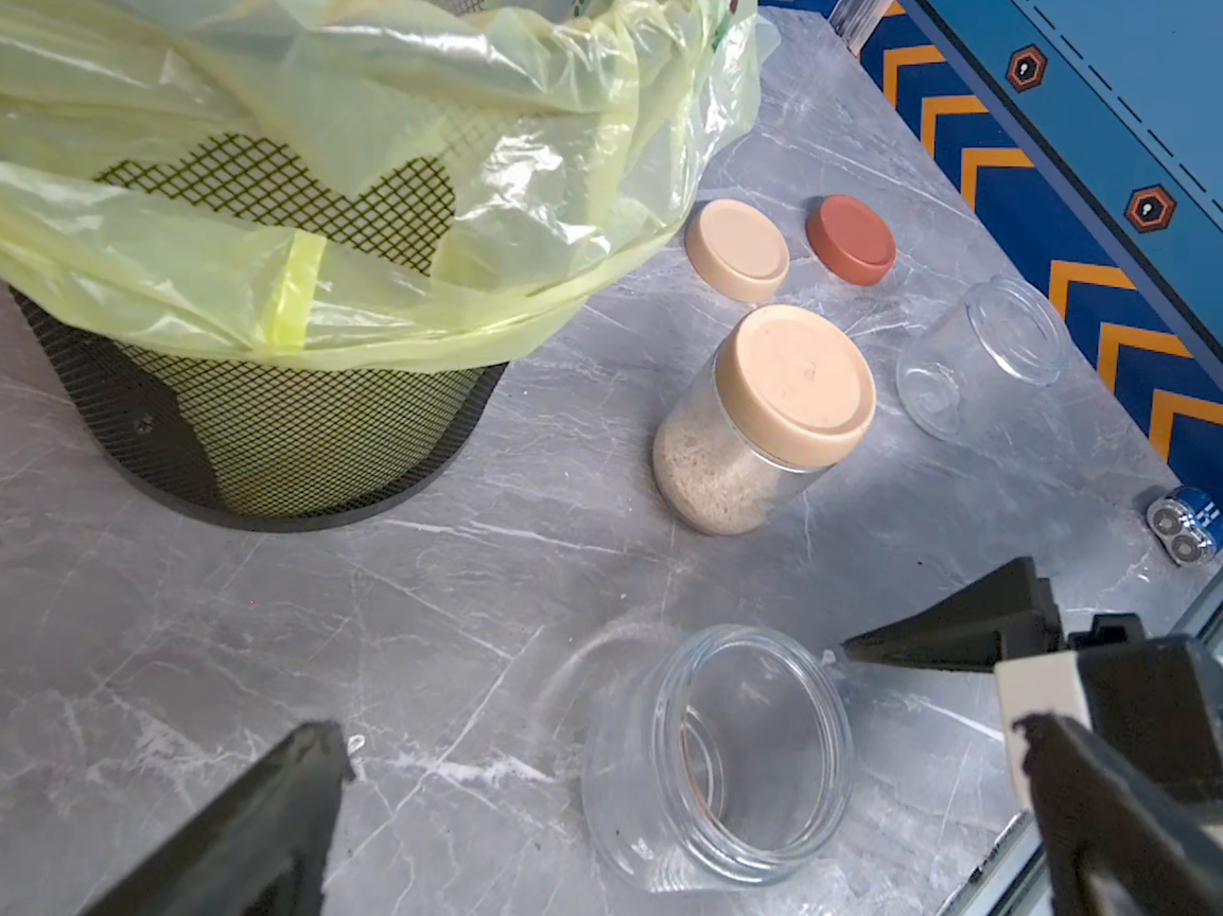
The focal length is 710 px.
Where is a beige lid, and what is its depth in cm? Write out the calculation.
Pixel: (796, 385)
Opposite edges: (730, 336), (862, 436)
Apparent size = sqrt((862 - 730)^2 + (436 - 336)^2) = 166 px
Physical size ≈ 7.8 cm
Depth = focal length * physical size / apparent size = 710 * 7.8 / 166 = 33.4 cm
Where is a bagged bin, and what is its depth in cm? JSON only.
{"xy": [273, 32], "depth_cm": 11.4}
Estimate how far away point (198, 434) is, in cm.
25.2
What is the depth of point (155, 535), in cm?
29.9
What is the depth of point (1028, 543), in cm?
53.2
